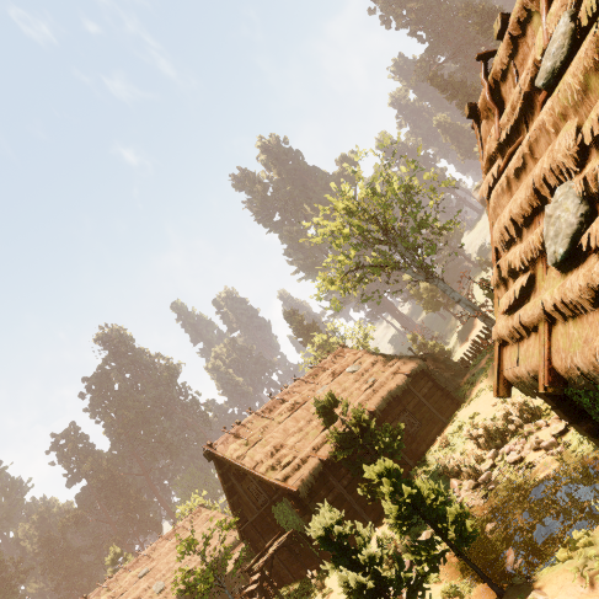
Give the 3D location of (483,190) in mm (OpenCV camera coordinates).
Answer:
(3901, -2296, 8582)

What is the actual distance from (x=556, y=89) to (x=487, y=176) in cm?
279

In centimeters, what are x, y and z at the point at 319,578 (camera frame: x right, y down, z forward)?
(83, 1218, 1668)

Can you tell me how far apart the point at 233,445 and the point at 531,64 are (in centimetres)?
1911

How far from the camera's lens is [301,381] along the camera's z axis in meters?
25.0

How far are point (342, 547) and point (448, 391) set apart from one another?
17045mm

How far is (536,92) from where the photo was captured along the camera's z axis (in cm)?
653

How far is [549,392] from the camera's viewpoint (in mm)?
5774

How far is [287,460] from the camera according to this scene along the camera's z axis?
58.6ft

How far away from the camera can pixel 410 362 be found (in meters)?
24.5

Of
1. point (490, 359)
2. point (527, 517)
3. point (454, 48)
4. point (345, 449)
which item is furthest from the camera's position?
point (454, 48)

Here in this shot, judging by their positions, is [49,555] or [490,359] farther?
[49,555]

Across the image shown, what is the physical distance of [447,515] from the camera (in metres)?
8.61

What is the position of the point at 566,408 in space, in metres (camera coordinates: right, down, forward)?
(4.80, 2.00, 7.18)

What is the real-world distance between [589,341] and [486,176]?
4665 mm

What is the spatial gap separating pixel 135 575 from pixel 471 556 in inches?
1137

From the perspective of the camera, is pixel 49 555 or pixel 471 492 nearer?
pixel 471 492

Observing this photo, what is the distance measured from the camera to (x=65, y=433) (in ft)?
228

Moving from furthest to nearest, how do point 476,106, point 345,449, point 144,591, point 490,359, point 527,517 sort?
point 144,591 → point 490,359 → point 345,449 → point 527,517 → point 476,106

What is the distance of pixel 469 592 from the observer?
10.0 meters

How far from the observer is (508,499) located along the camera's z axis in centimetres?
1321

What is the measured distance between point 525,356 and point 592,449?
23.5 feet

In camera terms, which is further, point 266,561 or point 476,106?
point 266,561
